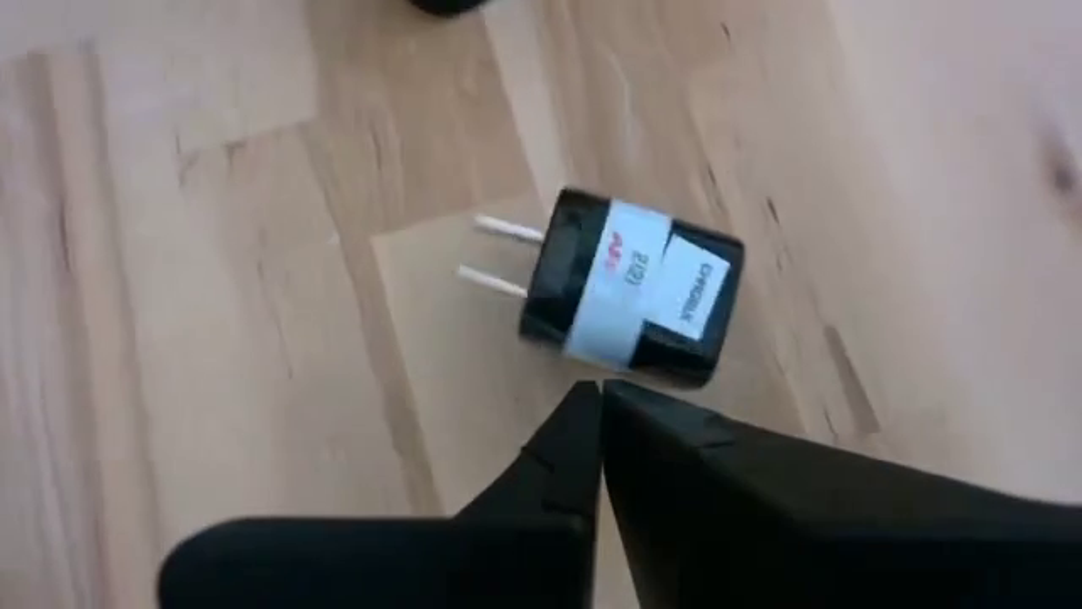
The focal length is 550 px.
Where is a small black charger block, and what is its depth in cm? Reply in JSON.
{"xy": [629, 295], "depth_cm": 10.1}
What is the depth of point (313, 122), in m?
0.14
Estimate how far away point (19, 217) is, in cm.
14.0
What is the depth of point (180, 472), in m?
0.13
